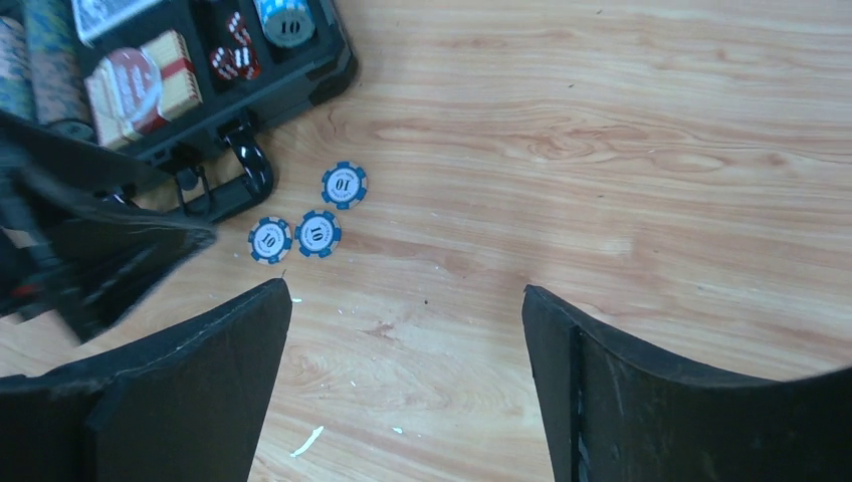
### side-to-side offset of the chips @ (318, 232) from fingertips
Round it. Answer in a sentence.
The arm's lateral step to align the jaws with the chips @ (318, 232) is 8 cm to the left.

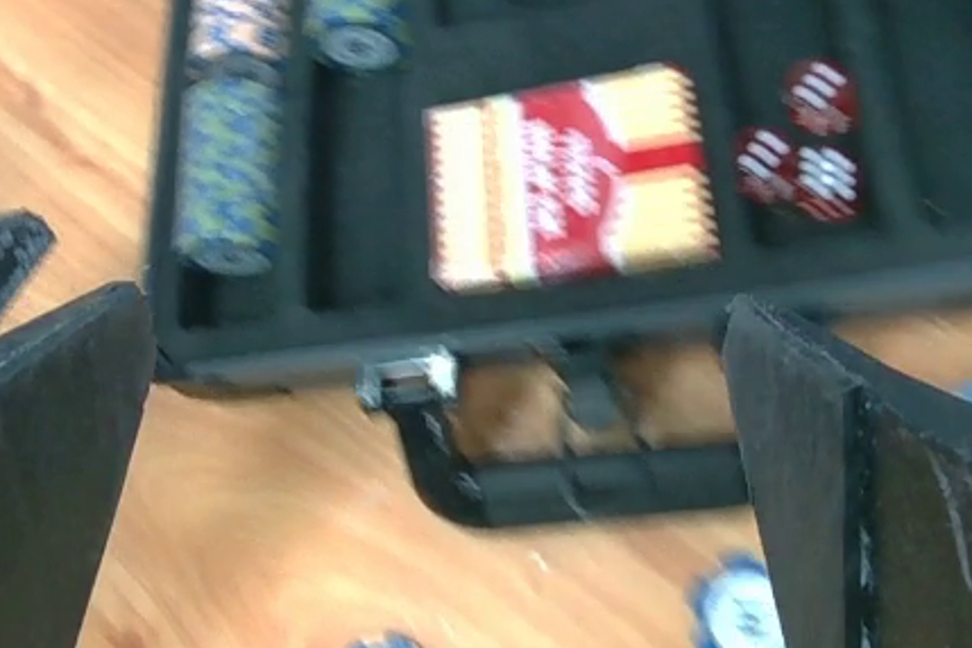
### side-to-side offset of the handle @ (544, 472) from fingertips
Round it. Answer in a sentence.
The arm's lateral step to align the jaws with the handle @ (544, 472) is 3 cm to the right.

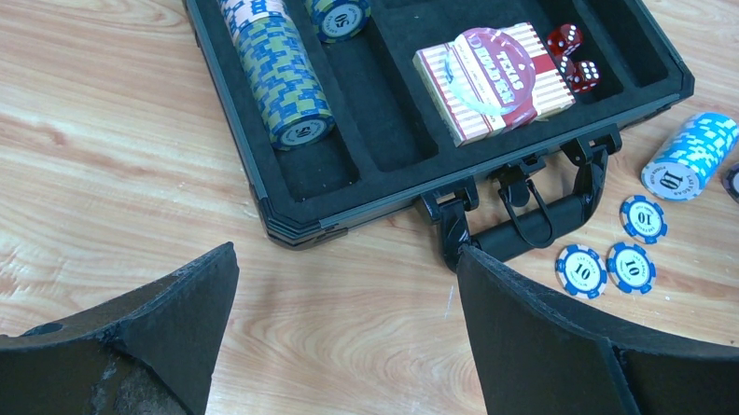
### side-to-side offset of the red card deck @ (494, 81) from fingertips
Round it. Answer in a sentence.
The arm's lateral step to align the jaws with the red card deck @ (494, 81) is 9 cm to the right.

